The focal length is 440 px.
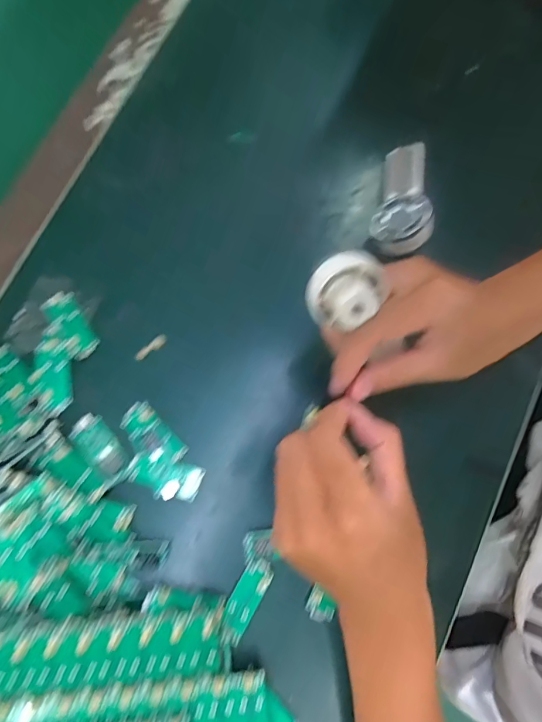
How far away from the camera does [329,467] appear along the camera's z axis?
0.670 feet

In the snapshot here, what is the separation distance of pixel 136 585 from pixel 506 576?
0.997 ft

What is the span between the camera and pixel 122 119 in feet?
1.28

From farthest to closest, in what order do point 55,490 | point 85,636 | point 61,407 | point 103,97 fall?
point 103,97 > point 61,407 > point 55,490 > point 85,636

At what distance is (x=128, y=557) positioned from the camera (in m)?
0.28

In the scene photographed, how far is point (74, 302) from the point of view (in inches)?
13.01

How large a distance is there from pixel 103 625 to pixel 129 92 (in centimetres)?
41.1

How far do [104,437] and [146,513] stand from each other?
0.06 metres

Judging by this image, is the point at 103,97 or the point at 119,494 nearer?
the point at 119,494

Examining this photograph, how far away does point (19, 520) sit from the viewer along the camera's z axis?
10.66 inches

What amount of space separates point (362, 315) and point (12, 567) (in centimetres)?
26.8

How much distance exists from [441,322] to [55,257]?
0.922 ft

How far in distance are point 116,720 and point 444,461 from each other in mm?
281

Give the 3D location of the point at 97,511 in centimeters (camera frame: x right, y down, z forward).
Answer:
(-11.5, 10.1, 28.2)

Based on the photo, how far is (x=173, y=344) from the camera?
1.194 feet

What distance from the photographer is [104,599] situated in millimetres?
270

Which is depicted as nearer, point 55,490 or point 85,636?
point 85,636

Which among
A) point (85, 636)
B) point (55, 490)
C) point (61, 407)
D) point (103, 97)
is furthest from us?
point (103, 97)

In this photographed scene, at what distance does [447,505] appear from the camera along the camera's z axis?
32.6cm

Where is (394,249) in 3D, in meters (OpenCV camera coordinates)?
(0.091, -0.080, 0.332)

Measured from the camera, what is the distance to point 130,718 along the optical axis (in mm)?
248

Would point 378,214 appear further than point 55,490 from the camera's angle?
Yes

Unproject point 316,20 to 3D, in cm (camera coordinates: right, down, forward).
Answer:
(4.7, -35.2, 48.9)
